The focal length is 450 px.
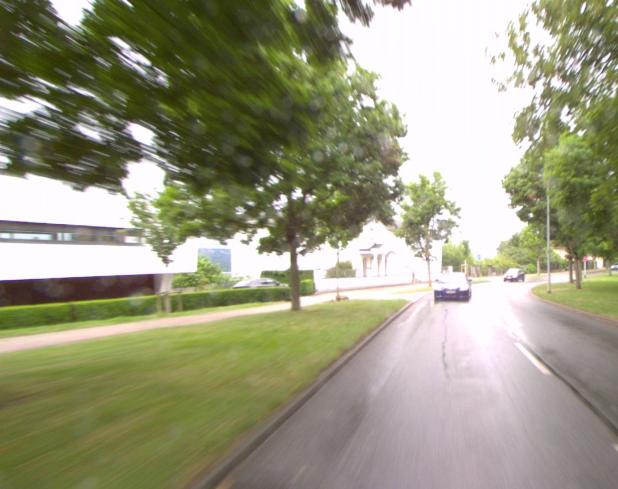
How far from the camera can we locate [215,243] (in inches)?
665

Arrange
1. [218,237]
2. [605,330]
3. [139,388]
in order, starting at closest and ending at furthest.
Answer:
[139,388] → [605,330] → [218,237]

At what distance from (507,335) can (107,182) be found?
876 cm

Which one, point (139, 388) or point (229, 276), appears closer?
point (139, 388)

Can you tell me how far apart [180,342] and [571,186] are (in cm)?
1665

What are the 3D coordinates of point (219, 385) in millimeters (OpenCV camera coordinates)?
(-1052, 1833, 6347)

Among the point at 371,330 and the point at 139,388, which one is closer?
the point at 139,388

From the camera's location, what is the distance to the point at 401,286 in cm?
3976

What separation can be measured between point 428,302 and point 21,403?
18293 mm

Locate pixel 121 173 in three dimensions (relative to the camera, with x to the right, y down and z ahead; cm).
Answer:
(-221, -88, 681)

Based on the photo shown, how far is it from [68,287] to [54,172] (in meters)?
28.1

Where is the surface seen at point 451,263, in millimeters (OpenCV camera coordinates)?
(19105, 2360, 58006)

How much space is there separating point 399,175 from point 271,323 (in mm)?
6138

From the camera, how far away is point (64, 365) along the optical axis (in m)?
9.01

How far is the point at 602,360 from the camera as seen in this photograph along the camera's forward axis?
22.7ft

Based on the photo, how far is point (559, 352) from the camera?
783cm

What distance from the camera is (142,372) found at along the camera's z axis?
287 inches

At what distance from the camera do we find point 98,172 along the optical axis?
8.02 meters

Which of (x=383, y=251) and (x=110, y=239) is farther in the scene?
(x=383, y=251)

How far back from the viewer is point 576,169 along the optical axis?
17.7m

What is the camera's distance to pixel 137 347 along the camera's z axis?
10571mm

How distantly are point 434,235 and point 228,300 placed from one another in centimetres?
1658

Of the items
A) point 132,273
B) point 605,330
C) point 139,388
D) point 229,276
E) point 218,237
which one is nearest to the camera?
point 139,388
